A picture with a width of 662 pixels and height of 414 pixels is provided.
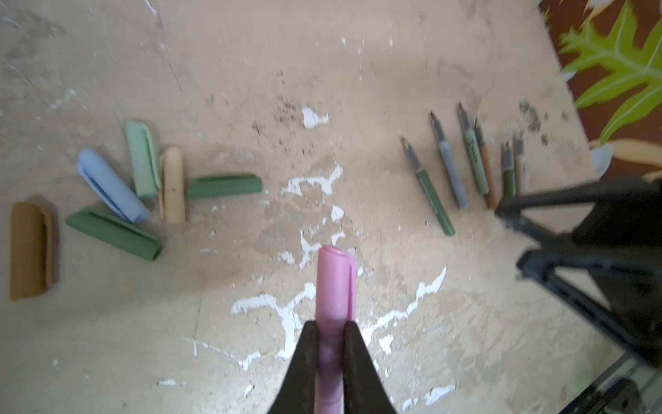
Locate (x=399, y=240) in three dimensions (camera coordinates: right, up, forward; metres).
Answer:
(0.077, -0.037, 0.253)

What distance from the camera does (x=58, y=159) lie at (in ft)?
0.549

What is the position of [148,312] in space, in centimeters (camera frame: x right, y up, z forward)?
(-13.2, -7.3, 16.8)

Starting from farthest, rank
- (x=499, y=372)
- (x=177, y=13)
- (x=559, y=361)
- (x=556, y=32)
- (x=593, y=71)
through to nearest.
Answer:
(x=556, y=32)
(x=593, y=71)
(x=559, y=361)
(x=499, y=372)
(x=177, y=13)

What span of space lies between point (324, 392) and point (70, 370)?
0.181 meters

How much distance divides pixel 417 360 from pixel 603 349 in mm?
332

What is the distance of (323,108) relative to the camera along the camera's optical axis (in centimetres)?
25.1

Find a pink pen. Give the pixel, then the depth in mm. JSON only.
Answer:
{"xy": [334, 283], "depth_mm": 86}

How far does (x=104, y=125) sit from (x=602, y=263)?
0.327 metres

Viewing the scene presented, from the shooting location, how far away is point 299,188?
0.738 ft

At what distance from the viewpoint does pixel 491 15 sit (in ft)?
1.334

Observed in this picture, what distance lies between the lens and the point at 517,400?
0.267 m

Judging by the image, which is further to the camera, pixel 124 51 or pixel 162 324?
pixel 124 51

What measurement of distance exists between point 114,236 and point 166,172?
2.09 inches

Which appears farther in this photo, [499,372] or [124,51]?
[499,372]

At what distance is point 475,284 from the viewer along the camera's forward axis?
0.278 meters

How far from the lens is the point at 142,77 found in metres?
0.197

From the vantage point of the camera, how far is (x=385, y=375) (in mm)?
219
